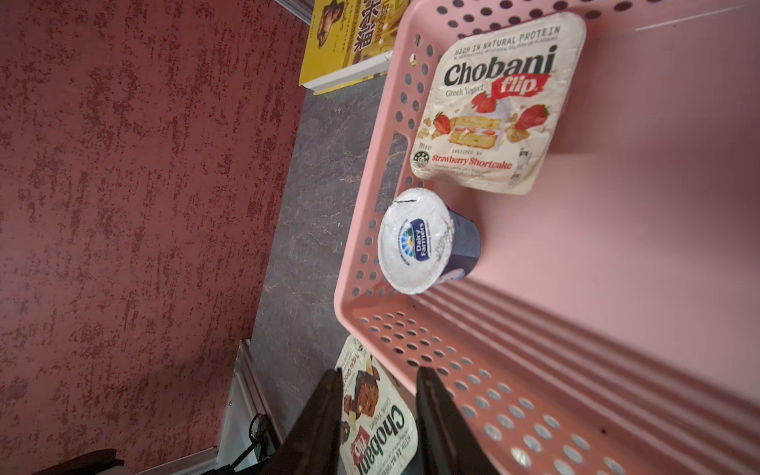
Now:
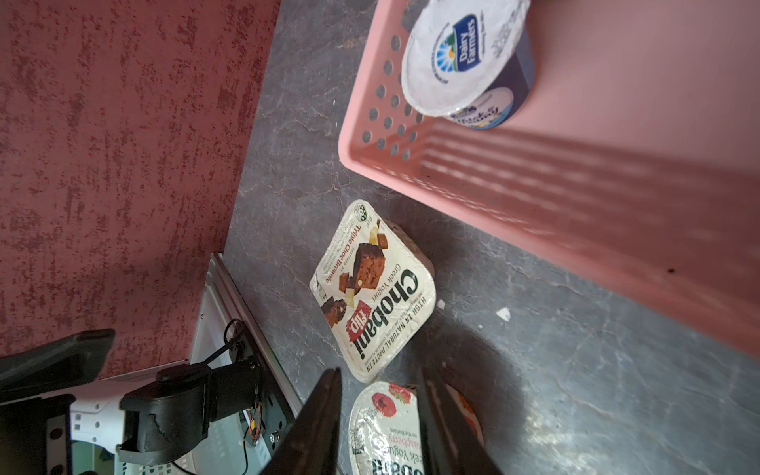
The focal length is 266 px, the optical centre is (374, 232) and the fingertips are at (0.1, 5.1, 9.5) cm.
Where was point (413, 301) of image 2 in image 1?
[401, 437]
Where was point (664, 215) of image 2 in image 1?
[587, 377]
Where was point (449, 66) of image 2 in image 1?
[410, 252]
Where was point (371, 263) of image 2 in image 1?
[368, 391]
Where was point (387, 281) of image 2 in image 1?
[381, 411]
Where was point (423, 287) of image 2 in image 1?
[408, 425]
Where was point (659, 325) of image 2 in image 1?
out of view
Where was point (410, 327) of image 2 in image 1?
[400, 462]
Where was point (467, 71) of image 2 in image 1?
[421, 261]
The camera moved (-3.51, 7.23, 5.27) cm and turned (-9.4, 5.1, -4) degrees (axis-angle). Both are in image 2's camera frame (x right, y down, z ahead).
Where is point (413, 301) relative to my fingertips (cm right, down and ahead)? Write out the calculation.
Match in image 1: (401, 437)
Lens distortion: small, but non-square pixels can throw off triangulation
Estimated depth ≈ 18.6 cm
Right of the camera ≈ 2.7 cm
Down from the camera ≈ 4.5 cm
From the fingertips = (right, down, depth) - fingertips = (2.7, 4.5, 18.6) - (0.1, 5.1, 9.5) = (2.6, -0.6, 9.1) cm
Between the fingers? no
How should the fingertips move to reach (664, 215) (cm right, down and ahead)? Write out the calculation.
Match in image 1: (587, 377)
Lens distortion: small
With the camera's turn undone = (587, 377) rotated by (9.4, -5.1, 4) degrees = (530, 330)
Disparity in x = 530 - 664 = -134 px
Pixels from centre = 530 - 374 = 156 px
Depth = (focal length × move right - pixels from centre × move ahead) / disparity = (266 × (-3.51) - 156 × 5.27) / (-134) = (-933.66 - 822.12) / (-134) = -1755.78 / (-134) = 13.1 cm
Right of the camera = (x - centre x) × depth / focal length = (664 - 374) × 13.1 / 266 = 14.3 cm
Down from the camera = (y - centre y) × depth / focal length = (215 - 232) × 13.1 / 266 = -0.8 cm
From the fingertips = (right, down, depth) - fingertips = (14.3, -0.8, 13.1) - (0.1, 5.1, 9.5) = (14.2, -5.9, 3.6) cm
Between the fingers? no
